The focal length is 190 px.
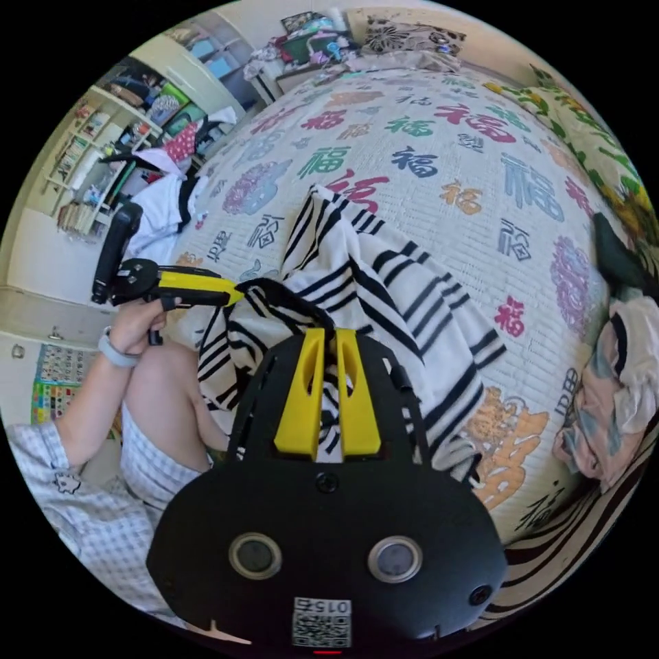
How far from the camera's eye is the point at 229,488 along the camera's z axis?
4.0 cm

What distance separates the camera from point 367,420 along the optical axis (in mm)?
67

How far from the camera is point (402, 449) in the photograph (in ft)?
0.183

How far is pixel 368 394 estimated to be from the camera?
7.6cm

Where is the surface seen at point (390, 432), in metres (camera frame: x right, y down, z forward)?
(0.023, 0.036, 0.062)

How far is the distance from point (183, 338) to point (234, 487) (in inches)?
16.78

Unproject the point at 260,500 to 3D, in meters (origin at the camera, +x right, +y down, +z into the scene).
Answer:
(-0.018, 0.045, 0.039)

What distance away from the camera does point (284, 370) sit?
0.285ft

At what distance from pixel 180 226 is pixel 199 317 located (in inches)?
15.11

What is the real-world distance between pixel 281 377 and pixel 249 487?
0.048 metres

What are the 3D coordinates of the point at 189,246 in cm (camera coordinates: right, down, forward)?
(-38.8, -24.7, 43.0)

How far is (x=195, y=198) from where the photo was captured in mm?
447

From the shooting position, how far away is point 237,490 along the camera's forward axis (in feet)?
0.132

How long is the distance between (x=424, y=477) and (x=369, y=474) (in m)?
0.017

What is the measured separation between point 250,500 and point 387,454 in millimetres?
45

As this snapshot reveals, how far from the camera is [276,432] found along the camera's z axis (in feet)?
0.207

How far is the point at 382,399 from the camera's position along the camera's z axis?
0.243ft
